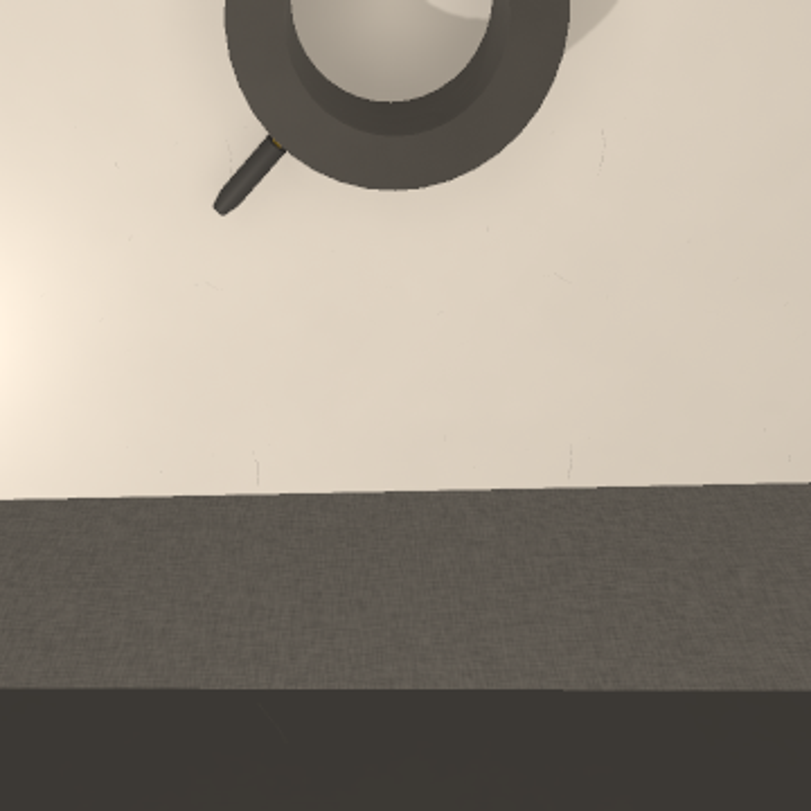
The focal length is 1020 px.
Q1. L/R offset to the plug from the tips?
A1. It's 4 centimeters to the left.

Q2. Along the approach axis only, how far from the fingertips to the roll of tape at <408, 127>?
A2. 28 centimeters.

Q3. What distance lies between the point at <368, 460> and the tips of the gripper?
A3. Roughly 38 centimeters.

